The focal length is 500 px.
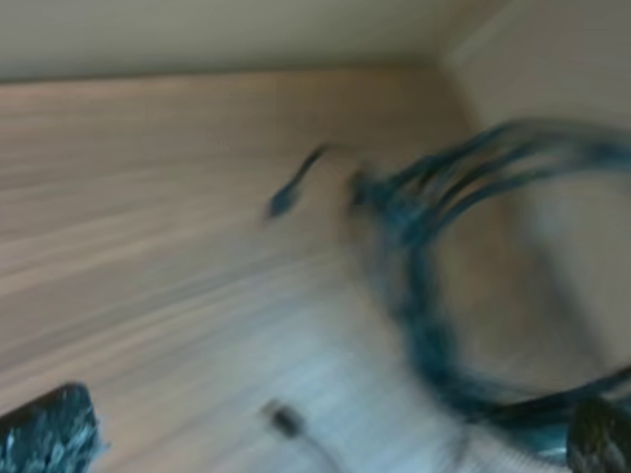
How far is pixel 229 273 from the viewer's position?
0.485 metres

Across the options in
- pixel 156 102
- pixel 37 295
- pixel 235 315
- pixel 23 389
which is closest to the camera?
pixel 23 389

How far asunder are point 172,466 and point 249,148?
0.325 meters

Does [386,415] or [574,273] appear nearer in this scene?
[386,415]

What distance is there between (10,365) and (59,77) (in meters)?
0.264

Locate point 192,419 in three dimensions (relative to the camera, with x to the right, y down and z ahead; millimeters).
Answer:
(-101, 150, 414)

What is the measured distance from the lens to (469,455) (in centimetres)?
56.3

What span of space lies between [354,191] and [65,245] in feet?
1.103

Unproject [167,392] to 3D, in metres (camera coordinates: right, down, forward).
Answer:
(-0.120, 0.127, 0.411)

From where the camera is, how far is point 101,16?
436mm

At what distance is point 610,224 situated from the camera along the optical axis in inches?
30.58

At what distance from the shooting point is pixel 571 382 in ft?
2.398

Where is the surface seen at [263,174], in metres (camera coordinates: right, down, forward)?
(-0.057, -0.068, 0.556)

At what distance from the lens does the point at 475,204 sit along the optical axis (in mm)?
770

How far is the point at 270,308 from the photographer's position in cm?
49.5

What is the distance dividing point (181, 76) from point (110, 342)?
29.6 cm

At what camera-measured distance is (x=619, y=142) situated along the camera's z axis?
0.734 metres

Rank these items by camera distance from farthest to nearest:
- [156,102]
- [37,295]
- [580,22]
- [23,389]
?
1. [580,22]
2. [156,102]
3. [37,295]
4. [23,389]

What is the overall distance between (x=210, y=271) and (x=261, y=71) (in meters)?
0.278

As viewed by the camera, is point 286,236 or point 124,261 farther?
point 286,236

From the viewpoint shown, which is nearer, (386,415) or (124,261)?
(124,261)

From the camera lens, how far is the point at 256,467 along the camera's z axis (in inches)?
16.79

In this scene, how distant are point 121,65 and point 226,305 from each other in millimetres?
262
